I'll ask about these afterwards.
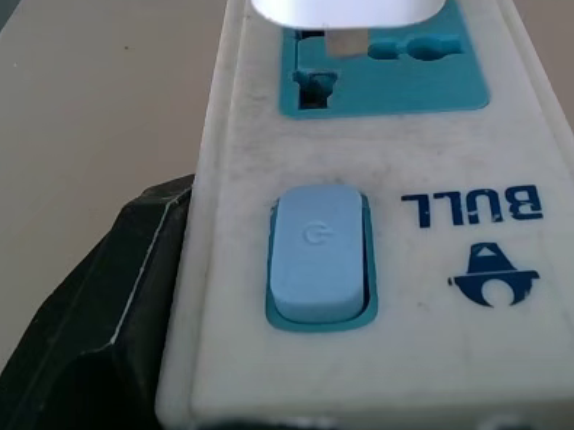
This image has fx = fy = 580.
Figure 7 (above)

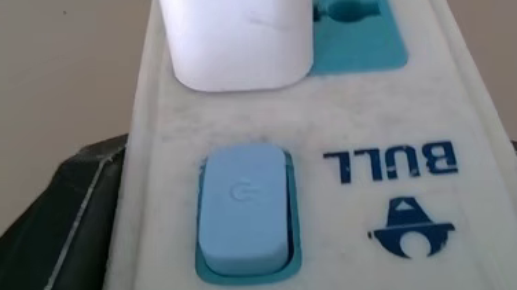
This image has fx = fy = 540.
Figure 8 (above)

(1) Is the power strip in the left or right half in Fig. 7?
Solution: right
